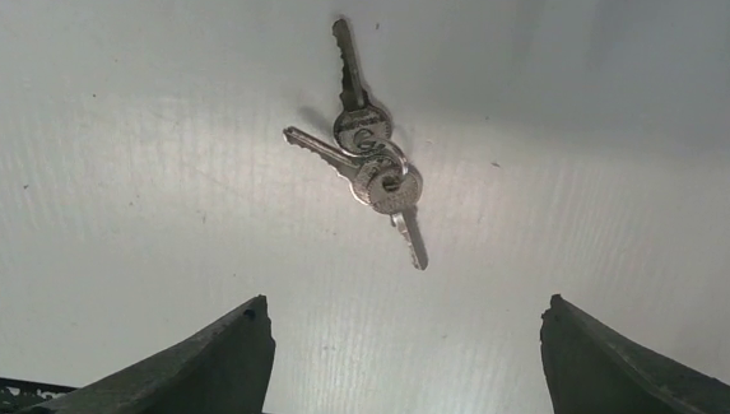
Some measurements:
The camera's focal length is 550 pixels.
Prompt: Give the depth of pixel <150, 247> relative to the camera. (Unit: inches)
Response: ~8.8 inches

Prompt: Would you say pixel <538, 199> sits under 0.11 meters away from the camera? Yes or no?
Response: no

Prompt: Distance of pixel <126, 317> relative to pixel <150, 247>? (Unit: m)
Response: ~0.040 meters

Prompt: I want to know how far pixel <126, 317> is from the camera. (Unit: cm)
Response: ~24.0 centimeters

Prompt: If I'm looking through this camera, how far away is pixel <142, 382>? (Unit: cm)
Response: ~8.9 centimeters

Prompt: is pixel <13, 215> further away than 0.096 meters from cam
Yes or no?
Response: yes

